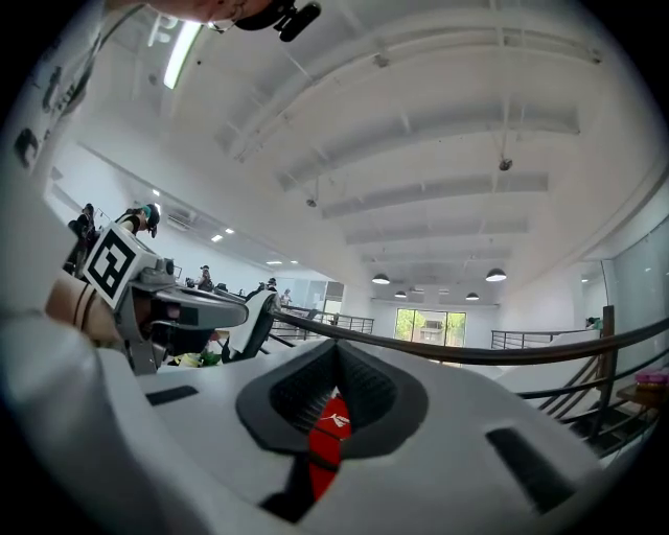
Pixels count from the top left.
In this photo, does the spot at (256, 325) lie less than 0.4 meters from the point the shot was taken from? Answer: No
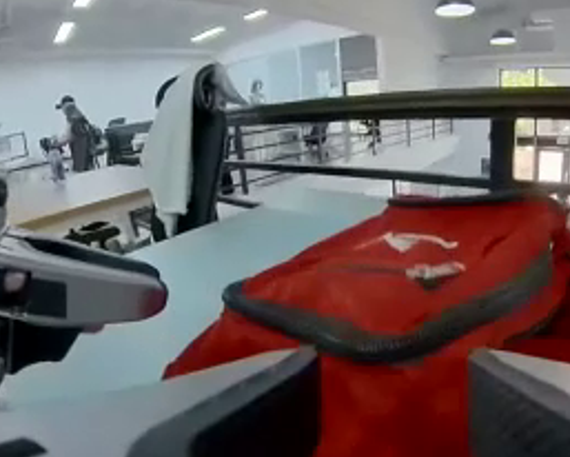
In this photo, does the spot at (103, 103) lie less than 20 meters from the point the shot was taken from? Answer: Yes
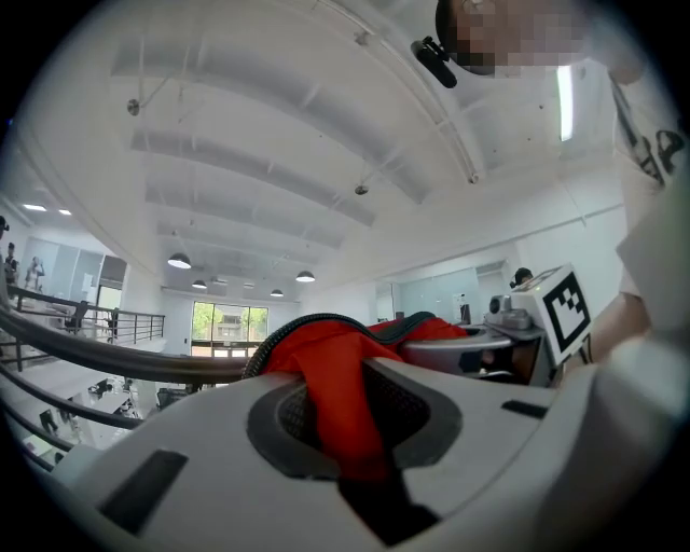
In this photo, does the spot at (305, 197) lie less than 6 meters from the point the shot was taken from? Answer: Yes
